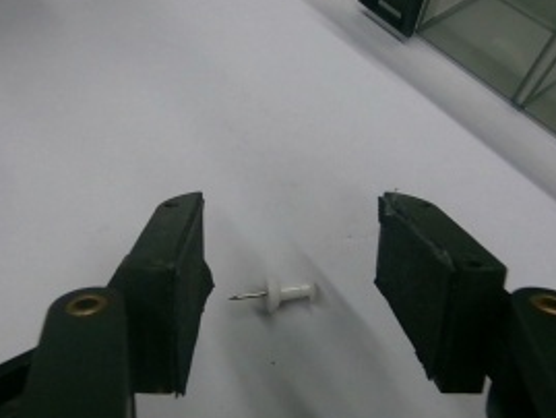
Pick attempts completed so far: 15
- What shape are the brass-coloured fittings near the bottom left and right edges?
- They are round, like small rings.
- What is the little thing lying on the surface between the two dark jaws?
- A white pushpin
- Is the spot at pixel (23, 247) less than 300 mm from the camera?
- yes
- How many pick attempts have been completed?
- 15 attempts
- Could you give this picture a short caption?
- A robot gripper's open jaws hover around a white pushpin on a pale surface.
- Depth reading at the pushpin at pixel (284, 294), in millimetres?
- approximately 120 mm
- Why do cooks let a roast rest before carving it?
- Resting helps the meat hold on to its juices when it is cut.
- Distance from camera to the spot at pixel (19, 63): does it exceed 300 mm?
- no
